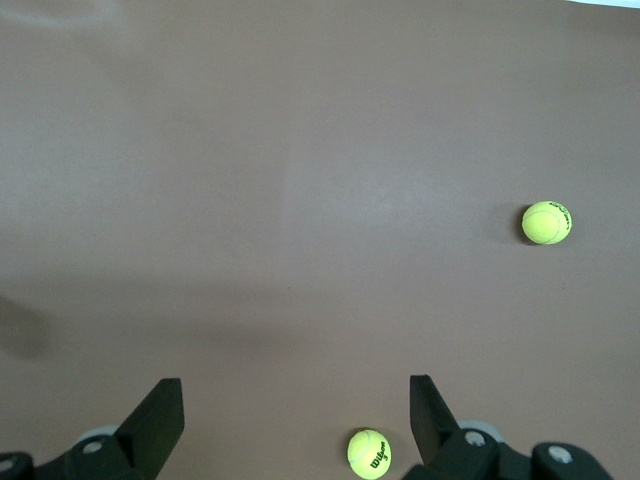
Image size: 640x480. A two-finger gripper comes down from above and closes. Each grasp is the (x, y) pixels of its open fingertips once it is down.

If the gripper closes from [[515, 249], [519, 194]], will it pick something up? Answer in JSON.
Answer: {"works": false, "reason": "misses"}

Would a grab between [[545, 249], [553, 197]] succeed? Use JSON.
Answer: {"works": true}

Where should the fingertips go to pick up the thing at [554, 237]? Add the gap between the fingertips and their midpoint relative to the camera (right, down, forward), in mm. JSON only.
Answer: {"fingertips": [[542, 195], [543, 249]], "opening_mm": 83, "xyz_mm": [340, -29, 592]}

